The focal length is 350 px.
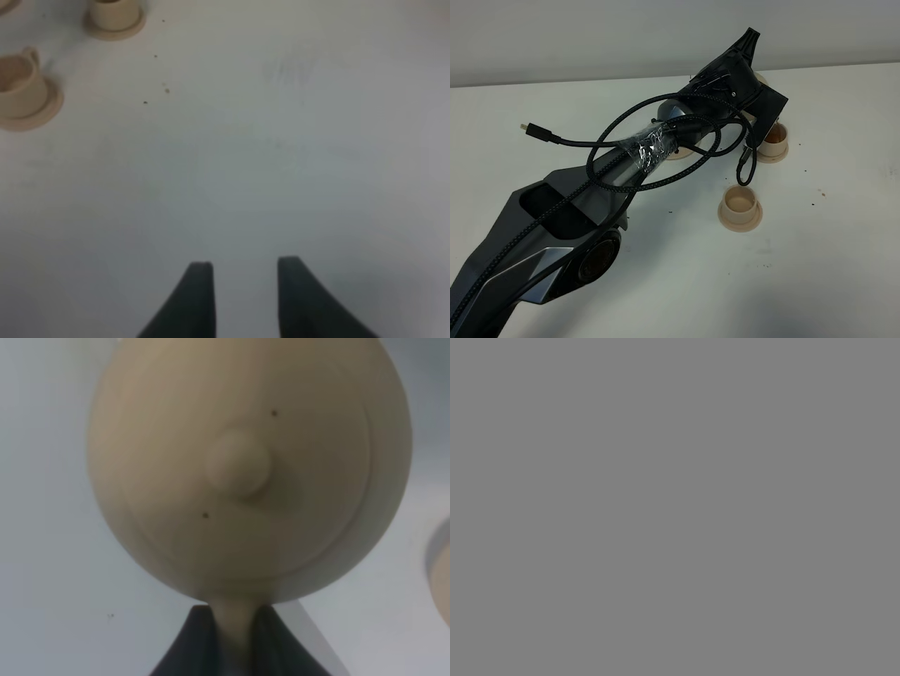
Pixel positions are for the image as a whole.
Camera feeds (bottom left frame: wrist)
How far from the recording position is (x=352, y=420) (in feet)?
0.281

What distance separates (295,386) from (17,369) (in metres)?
0.142

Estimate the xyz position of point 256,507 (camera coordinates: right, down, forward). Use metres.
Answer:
(0.008, 0.004, 0.089)

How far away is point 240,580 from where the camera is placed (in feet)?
0.318

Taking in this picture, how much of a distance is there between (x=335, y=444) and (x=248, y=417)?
0.90 inches

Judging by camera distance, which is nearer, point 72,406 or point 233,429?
point 233,429

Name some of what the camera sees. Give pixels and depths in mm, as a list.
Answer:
- brown teapot [246,465]: 84 mm

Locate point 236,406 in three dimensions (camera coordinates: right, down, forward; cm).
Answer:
(0.3, -2.0, 8.2)

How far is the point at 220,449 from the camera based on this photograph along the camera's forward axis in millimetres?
84

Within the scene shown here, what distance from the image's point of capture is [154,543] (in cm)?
9.5

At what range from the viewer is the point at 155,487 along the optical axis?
89 mm

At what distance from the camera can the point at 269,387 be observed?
0.081 metres

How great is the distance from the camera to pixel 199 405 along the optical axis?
0.083 m

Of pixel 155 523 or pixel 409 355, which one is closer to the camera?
pixel 155 523

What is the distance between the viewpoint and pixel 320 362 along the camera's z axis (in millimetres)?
82

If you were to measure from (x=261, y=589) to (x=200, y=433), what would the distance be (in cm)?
4.7

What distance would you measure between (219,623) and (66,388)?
0.136m

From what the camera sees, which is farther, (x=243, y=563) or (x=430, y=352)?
(x=430, y=352)
